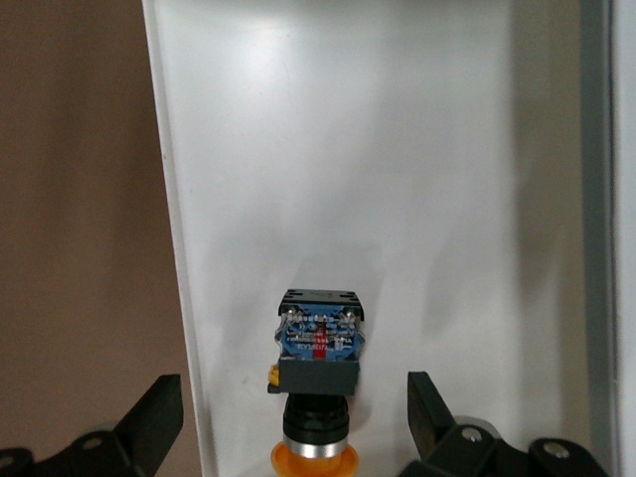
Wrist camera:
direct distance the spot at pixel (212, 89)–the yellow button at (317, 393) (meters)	0.14
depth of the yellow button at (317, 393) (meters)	0.16
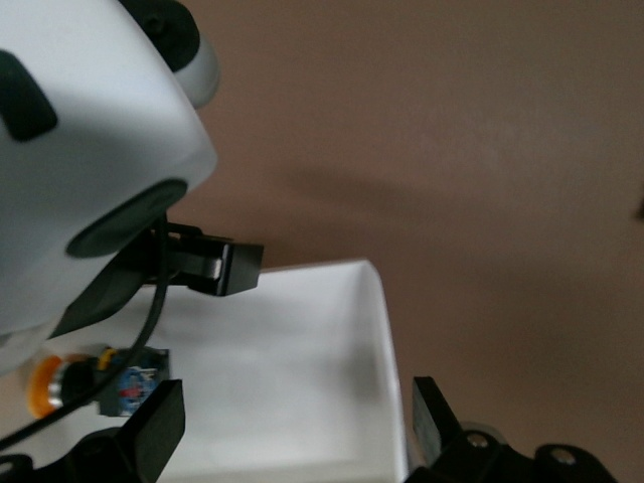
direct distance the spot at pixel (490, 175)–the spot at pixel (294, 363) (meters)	0.34
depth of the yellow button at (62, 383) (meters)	0.24
